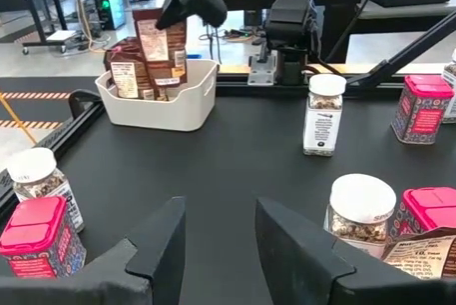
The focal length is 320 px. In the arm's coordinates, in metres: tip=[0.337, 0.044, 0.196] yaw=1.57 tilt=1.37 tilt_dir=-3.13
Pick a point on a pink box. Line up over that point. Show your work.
Pink box: at (40, 246)
Going straight down, the gripper lands: below the image
Gap right in the image ≈ -0.144 m
Gap up in the image ≈ 0.107 m
Image right, in the arm's axes = (cos(yaw), sin(yaw)) = (cos(1.57), sin(1.57)) = (0.001, 1.000)
Image up, in the arm's axes = (-sin(yaw), cos(yaw)) = (-1.000, 0.001)
Move = gap right × image right + gap up × image up = -0.144 × (0.001, 1.000) + 0.107 × (-1.000, 0.001) = (-0.107, -0.144) m
Goal = tip + move = (0.337, 0.044) + (-0.107, -0.144) = (0.230, -0.100) m
Length of the move = √((-0.107)² + (-0.144)²) = 0.179 m
Already lined up (within 0.02 m)? 0.179 ≥ 0.02, so no
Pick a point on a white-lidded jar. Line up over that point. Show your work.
White-lidded jar: at (361, 206)
Going straight down, the gripper lands: below the image
Gap right in the image ≈ 0.110 m
Gap up in the image ≈ 0.103 m
Image right, in the arm's axes = (cos(yaw), sin(yaw)) = (cos(1.57), sin(1.57)) = (0.001, 1.000)
Image up, in the arm's axes = (-sin(yaw), cos(yaw)) = (-1.000, 0.001)
Move = gap right × image right + gap up × image up = 0.110 × (0.001, 1.000) + 0.103 × (-1.000, 0.001) = (-0.103, 0.110) m
Goal = tip + move = (0.337, 0.044) + (-0.103, 0.110) = (0.234, 0.154) m
Length of the move = √((-0.103)² + 0.110²) = 0.151 m
Already lined up (within 0.02 m)? 0.151 ≥ 0.02, so no
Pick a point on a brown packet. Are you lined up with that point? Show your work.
Brown packet: at (162, 42)
Going straight down, the gripper lands: below the image
Gap right in the image ≈ -0.055 m
Gap up in the image ≈ 0.429 m
Image right, in the arm's axes = (cos(yaw), sin(yaw)) = (cos(1.57), sin(1.57)) = (0.001, 1.000)
Image up, in the arm's axes = (-sin(yaw), cos(yaw)) = (-1.000, 0.001)
Move = gap right × image right + gap up × image up = -0.055 × (0.001, 1.000) + 0.429 × (-1.000, 0.001) = (-0.429, -0.055) m
Goal = tip + move = (0.337, 0.044) + (-0.429, -0.055) = (-0.092, -0.011) m
Length of the move = √((-0.429)² + (-0.055)²) = 0.433 m
Lined up (within 0.02 m)? 0.433 ≥ 0.02, so no
